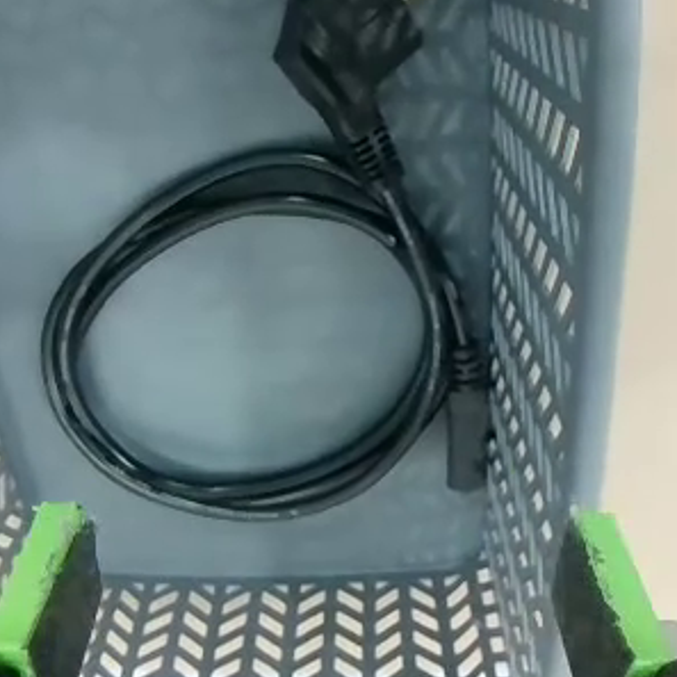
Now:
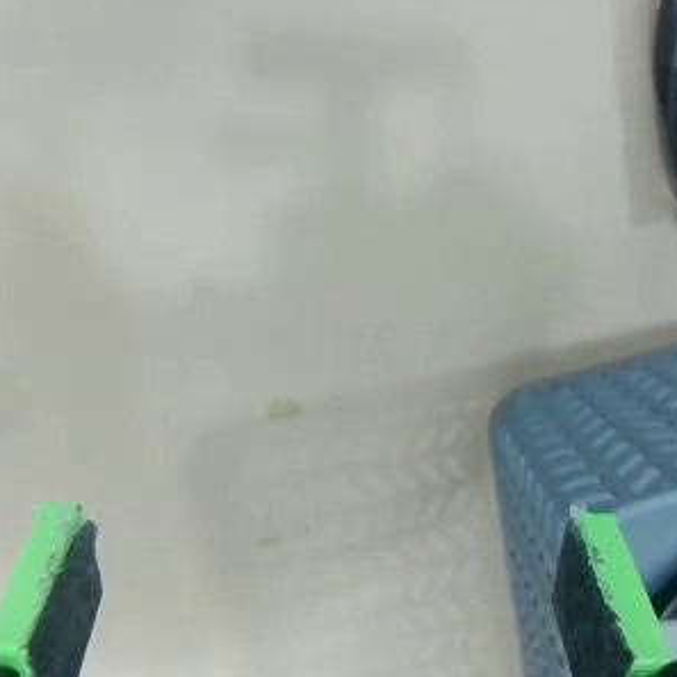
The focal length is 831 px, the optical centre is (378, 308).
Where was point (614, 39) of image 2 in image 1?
out of view
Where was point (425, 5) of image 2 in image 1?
out of view
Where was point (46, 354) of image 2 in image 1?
out of view
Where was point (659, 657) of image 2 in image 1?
on the gripper
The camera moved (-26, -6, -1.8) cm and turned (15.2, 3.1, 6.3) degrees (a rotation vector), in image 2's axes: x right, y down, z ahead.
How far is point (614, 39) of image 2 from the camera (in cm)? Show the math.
Same point in image 1: out of view, so can't triangulate
Depth by eye ≈ 29.5 cm
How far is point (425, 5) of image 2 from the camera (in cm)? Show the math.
Same point in image 1: out of view, so can't triangulate
Depth by eye ≈ 28.8 cm
